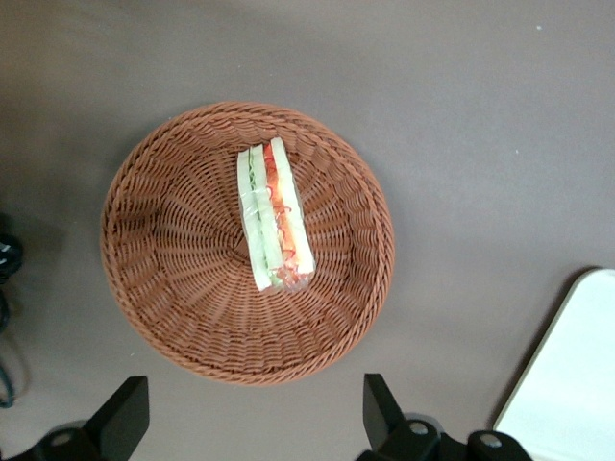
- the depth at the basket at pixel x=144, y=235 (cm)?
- 40.3 centimetres
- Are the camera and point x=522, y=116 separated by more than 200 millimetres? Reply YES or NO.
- YES
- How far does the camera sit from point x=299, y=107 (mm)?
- 390 millimetres
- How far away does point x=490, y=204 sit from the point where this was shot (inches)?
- 16.2 inches
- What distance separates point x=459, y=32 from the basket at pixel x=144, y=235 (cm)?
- 38.9 centimetres
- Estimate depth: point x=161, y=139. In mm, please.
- 344 millimetres
